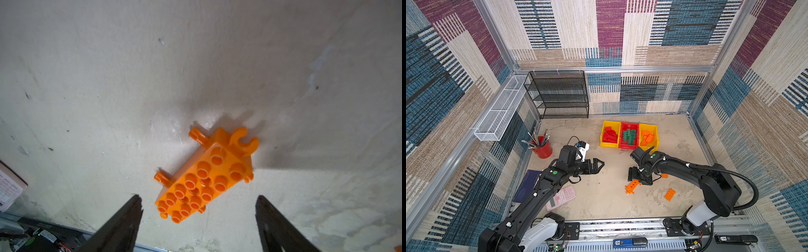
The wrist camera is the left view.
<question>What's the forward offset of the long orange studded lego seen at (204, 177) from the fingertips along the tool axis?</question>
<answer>1.1 cm</answer>
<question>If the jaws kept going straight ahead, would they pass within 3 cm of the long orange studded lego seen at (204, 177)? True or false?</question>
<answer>true</answer>
